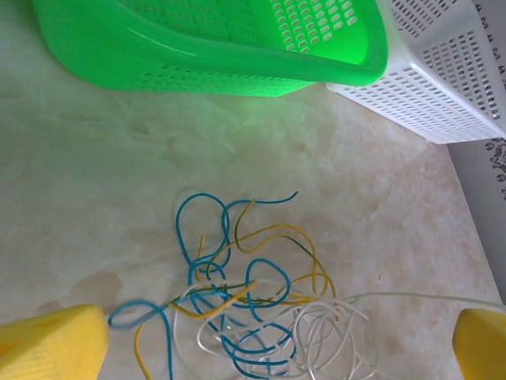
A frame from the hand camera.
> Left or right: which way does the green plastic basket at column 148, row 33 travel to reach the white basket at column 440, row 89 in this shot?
right
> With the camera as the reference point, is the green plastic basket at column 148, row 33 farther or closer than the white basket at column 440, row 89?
closer
